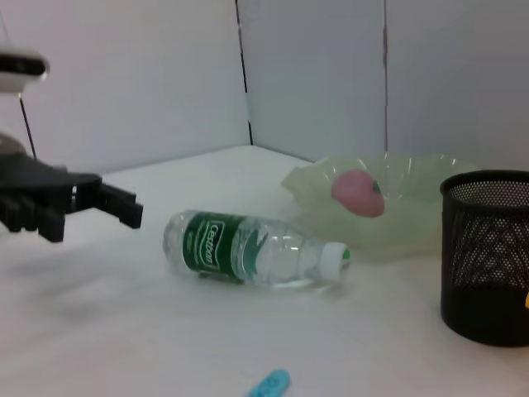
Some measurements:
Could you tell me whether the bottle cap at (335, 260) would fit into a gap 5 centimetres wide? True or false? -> true
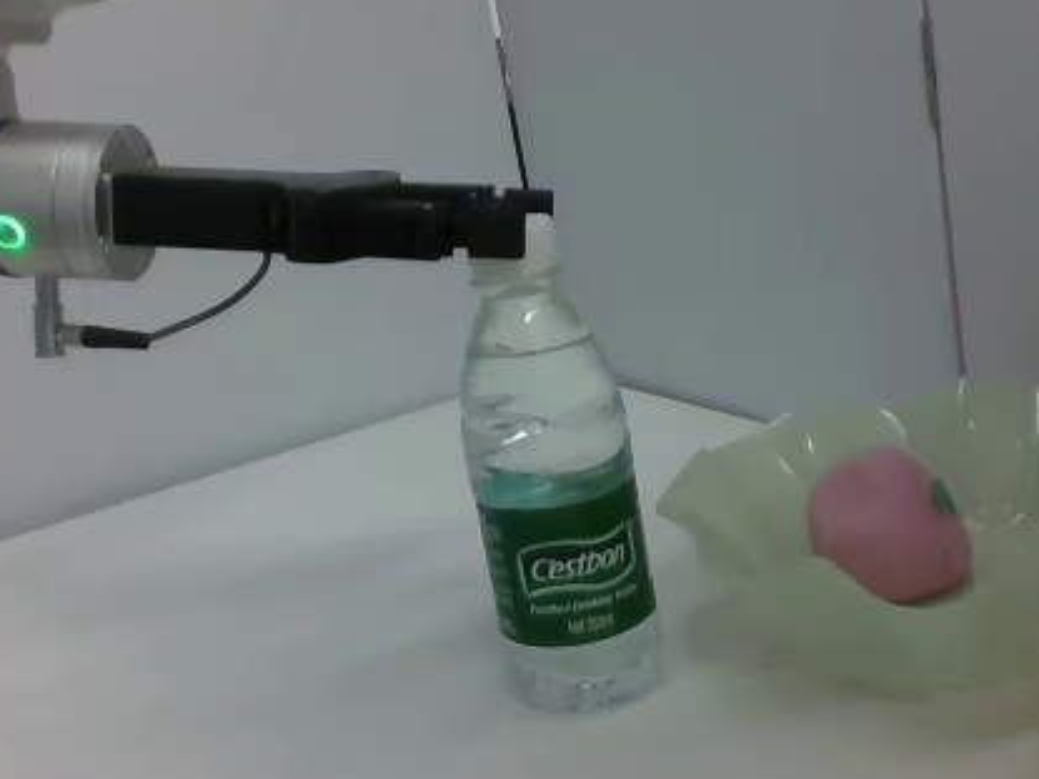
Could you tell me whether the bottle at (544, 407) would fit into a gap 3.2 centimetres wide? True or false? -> false
